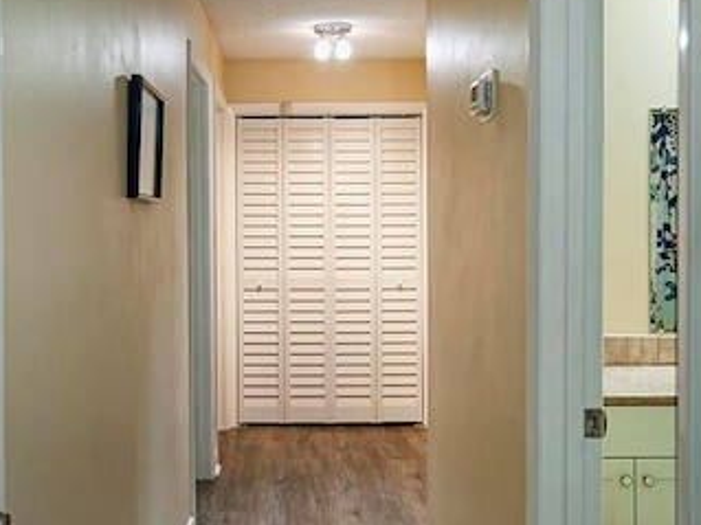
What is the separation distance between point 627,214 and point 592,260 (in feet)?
4.73

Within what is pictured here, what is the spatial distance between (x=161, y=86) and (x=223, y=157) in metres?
2.71

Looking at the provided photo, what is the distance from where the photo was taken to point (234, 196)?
5.85 meters

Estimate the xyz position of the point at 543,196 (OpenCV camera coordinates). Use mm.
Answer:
(378, -129, 1776)

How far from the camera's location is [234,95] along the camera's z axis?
5691 millimetres

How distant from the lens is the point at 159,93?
282 cm

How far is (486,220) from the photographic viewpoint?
233 centimetres

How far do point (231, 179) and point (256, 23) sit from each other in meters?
1.42

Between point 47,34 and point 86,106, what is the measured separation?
338 millimetres

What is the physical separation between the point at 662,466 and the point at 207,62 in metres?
2.93

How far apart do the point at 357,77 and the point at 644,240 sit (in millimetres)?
2988

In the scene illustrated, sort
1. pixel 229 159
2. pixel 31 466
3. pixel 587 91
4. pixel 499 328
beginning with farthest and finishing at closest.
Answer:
1. pixel 229 159
2. pixel 499 328
3. pixel 587 91
4. pixel 31 466

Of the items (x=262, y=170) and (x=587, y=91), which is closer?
(x=587, y=91)

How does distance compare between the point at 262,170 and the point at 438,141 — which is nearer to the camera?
the point at 438,141

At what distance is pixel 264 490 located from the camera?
14.7 ft

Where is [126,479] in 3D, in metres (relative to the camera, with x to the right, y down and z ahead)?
(-0.59, 0.58, 2.30)

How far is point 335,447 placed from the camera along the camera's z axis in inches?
212

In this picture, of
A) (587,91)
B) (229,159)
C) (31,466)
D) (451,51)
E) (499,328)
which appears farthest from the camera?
(229,159)

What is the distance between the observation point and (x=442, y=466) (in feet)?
10.1

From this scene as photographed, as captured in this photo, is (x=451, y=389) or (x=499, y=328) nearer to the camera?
(x=499, y=328)

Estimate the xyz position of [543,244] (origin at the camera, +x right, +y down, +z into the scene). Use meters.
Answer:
(0.38, -0.03, 1.78)

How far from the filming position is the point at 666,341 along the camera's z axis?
10.1 feet

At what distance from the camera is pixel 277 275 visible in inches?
230
